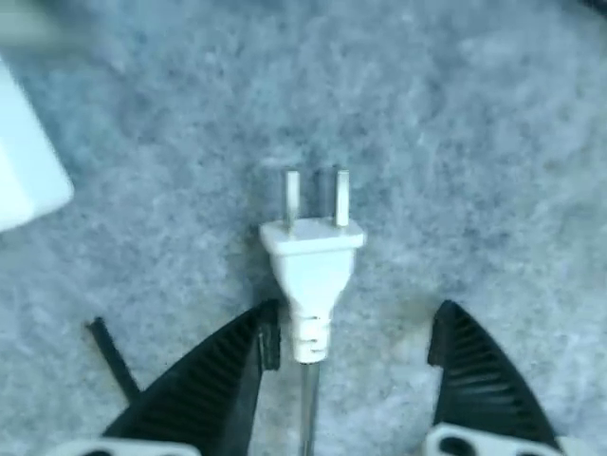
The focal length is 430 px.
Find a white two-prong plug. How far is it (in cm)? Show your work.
Pixel: (313, 251)
Opposite edges: (274, 274), (355, 252)
Span in pixels = sqrt((355 - 274)**2 + (274 - 252)**2) = 84 px
Actual span ~ 2.3 cm
Distance = focal length * actual span / span in pixels = 430 * 2.3 / 84 = 11.8 cm
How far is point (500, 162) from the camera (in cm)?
11.4
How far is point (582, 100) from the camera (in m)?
0.110
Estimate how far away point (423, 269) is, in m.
0.124
